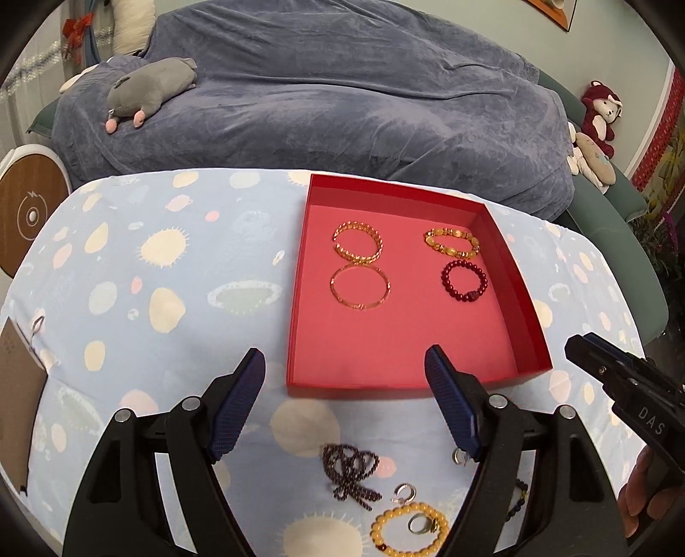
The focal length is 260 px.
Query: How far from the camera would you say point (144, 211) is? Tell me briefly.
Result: The depth of point (144, 211) is 28.9 centimeters.
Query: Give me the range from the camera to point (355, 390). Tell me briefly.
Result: The depth of point (355, 390) is 16.4 centimeters.
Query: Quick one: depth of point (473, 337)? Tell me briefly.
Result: From the lens, point (473, 337) is about 25.1 centimeters away.
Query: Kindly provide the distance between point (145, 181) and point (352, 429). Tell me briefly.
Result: distance from point (145, 181) to point (352, 429) is roughly 46.1 centimeters
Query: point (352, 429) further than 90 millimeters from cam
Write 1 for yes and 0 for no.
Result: 1
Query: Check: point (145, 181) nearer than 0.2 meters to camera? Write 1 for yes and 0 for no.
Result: 0
